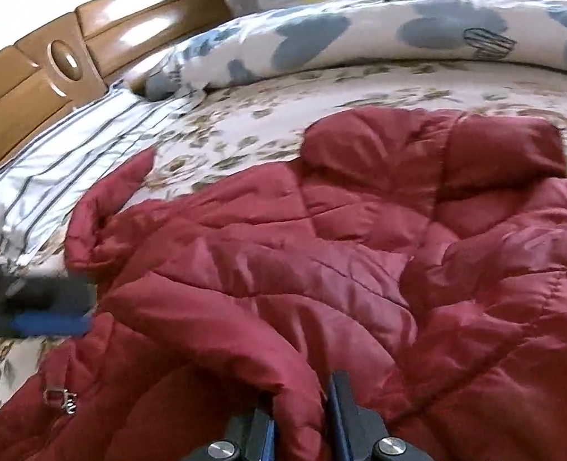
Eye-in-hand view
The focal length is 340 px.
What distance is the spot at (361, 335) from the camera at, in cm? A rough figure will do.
14
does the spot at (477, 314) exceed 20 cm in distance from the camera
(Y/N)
N
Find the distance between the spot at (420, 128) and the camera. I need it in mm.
300
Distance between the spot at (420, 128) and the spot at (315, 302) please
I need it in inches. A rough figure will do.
9
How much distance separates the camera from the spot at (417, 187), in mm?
260
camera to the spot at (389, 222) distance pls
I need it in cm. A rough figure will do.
25
